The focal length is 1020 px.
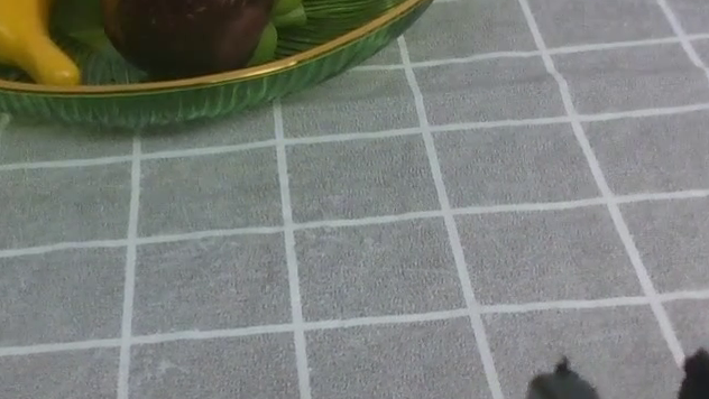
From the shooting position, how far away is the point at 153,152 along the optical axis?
0.34 m

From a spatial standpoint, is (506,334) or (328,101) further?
(328,101)

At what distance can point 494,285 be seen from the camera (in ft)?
0.96

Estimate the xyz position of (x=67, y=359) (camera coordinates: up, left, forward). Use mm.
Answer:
(-44, 78, 272)

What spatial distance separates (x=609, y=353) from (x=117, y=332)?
5.19 inches

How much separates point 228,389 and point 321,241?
0.193ft

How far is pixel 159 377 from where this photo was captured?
0.27 meters

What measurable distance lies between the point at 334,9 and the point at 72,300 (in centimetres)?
16.4

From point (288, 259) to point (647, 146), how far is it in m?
0.12

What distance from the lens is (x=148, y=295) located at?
28.9 cm

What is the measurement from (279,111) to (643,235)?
124mm

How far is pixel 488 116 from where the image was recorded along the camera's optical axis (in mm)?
346

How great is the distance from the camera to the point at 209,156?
0.33 metres

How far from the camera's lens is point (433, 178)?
32.4 centimetres

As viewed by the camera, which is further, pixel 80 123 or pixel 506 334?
pixel 80 123

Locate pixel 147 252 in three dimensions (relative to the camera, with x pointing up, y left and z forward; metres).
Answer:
(-0.016, 0.062, 0.302)

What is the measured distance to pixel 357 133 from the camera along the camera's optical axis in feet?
1.12

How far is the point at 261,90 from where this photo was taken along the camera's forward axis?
0.32m

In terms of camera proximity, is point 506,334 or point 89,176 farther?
point 89,176

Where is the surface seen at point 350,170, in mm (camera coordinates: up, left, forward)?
(9, 1, 327)
